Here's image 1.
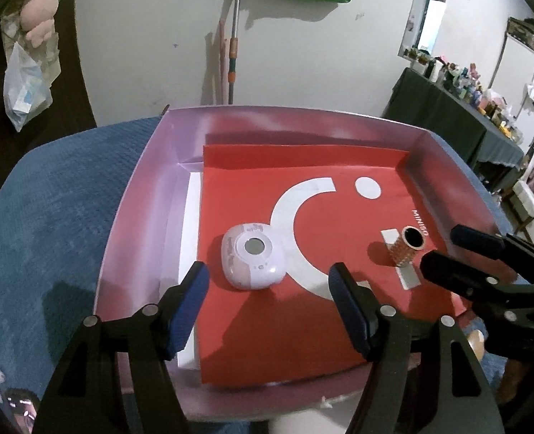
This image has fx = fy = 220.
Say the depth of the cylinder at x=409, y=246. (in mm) It's about 156 mm away.
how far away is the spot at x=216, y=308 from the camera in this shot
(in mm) Estimated at 145 mm.
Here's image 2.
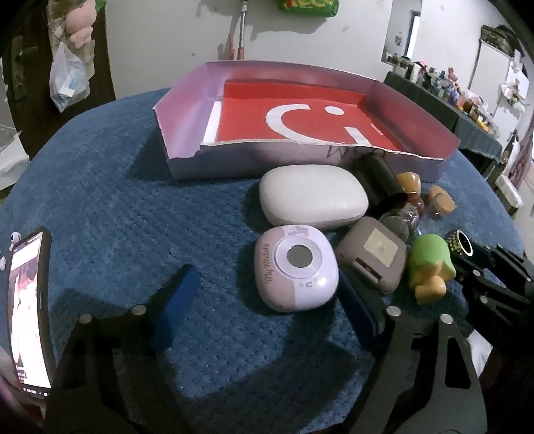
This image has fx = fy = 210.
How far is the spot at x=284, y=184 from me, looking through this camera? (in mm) That's 140 mm.
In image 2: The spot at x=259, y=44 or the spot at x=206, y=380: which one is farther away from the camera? The spot at x=259, y=44 sits farther back.
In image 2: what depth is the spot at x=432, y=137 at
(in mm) About 197 mm from the camera.
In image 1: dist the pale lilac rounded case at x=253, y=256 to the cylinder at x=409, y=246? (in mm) I'd say 129 mm.
